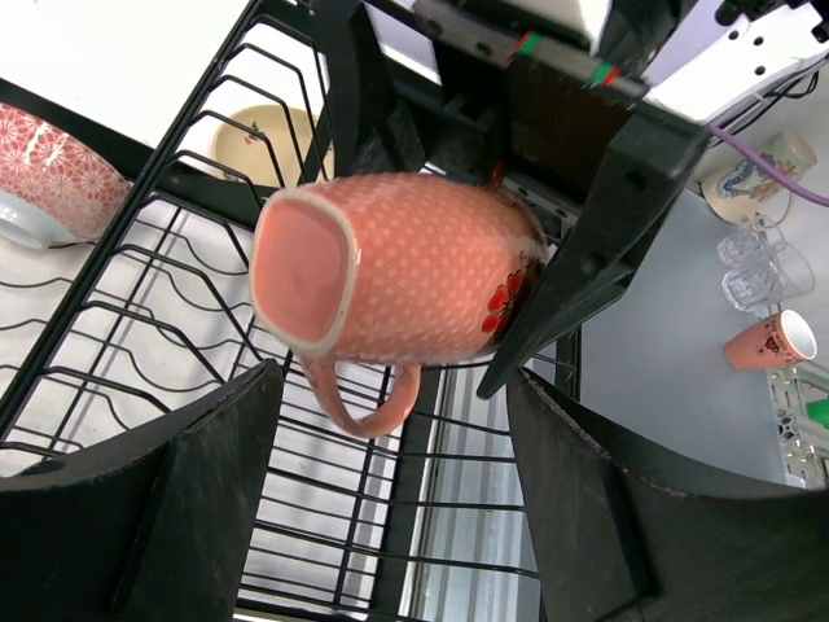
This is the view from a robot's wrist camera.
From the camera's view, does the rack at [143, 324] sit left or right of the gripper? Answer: Left
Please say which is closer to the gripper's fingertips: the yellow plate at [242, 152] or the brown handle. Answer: The brown handle
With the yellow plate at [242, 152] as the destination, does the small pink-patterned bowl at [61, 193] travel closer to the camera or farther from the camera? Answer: Farther
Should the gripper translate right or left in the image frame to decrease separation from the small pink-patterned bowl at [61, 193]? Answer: Left
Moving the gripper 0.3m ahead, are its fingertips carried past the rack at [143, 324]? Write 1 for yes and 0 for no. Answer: 1
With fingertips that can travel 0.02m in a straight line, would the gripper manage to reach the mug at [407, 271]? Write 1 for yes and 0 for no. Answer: 0
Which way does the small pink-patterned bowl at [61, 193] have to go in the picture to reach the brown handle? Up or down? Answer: Down
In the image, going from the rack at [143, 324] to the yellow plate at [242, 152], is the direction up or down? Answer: Up
